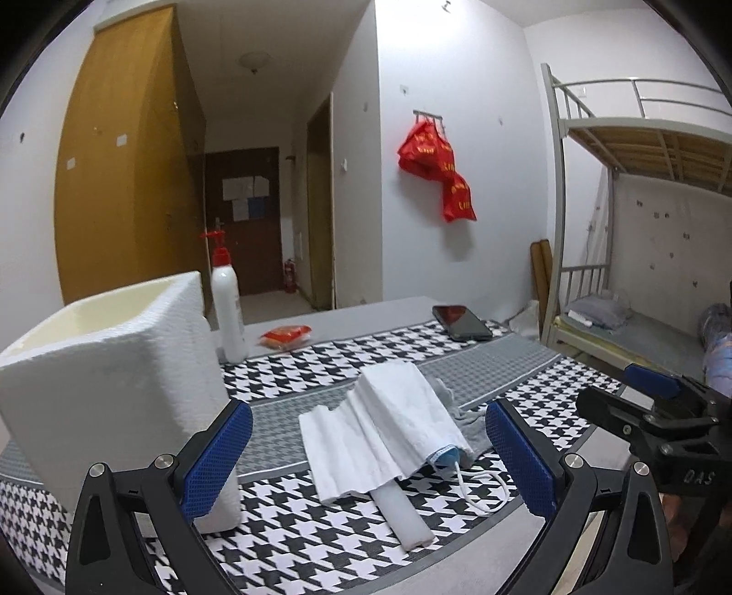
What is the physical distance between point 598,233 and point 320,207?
8.410ft

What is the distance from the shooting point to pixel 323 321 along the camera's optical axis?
560 mm

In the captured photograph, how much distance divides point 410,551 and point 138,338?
20.5 cm

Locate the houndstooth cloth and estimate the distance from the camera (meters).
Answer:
[320,540], 0.152 meters

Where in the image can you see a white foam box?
(105, 375)

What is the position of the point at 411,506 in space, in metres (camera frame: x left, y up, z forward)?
(-0.032, -0.139, 0.173)

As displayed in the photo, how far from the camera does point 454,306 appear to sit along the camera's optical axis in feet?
1.962

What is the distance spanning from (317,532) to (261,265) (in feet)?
12.846

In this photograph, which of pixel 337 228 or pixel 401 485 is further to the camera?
pixel 337 228

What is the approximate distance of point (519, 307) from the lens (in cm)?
208.8

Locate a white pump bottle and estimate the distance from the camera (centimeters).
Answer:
(227,311), 37.2 centimeters

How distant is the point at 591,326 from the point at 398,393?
141.0cm

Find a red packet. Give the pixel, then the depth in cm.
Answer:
[286, 337], 44.2 cm

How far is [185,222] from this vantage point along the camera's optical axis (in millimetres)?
2085

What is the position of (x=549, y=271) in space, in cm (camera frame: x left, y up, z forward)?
(-150.8, 39.8, 197.9)

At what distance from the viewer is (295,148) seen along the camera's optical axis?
3.038 meters

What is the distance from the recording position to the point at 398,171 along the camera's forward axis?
1346 mm

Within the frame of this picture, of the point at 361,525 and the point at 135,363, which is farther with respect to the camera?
the point at 361,525

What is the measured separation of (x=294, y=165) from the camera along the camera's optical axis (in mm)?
3159

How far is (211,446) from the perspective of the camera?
74 millimetres

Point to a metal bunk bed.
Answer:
(610, 228)

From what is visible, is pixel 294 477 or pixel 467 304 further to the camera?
pixel 467 304

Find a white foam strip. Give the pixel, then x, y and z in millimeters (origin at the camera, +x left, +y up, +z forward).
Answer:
(407, 516), at (-28, -142, 164)
